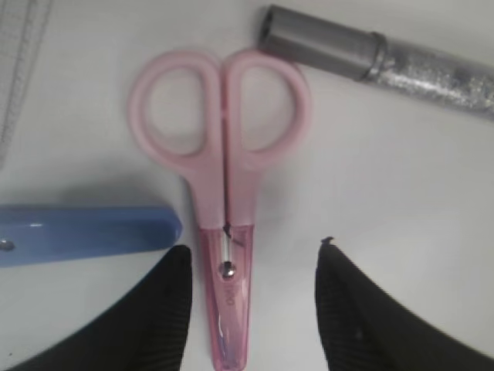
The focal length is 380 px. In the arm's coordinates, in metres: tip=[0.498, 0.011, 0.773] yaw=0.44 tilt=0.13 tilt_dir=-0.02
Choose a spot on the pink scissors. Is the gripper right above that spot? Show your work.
Pink scissors: pixel (228, 178)
Where the gripper would land: (249, 247)
Error right in the picture ≈ -0.007 m
Error up in the picture ≈ 0.027 m
Picture right, in the arm's axes = (cos(yaw), sin(yaw)) = (cos(0.44), sin(0.44)) = (0.905, 0.426)
Picture up, in the arm's axes = (-sin(yaw), cos(yaw)) = (-0.426, 0.905)
Move = error right * picture right + error up * picture up = -0.007 * (0.905, 0.426) + 0.027 * (-0.426, 0.905) = (-0.018, 0.021) m
Goal = tip + move = (0.498, 0.011) + (-0.018, 0.021) = (0.480, 0.032) m
Distance to move = sqrt((-0.018)^2 + 0.021^2) = 0.028 m
Lined up (within 0.02 m)? 0.028 >= 0.02, so no
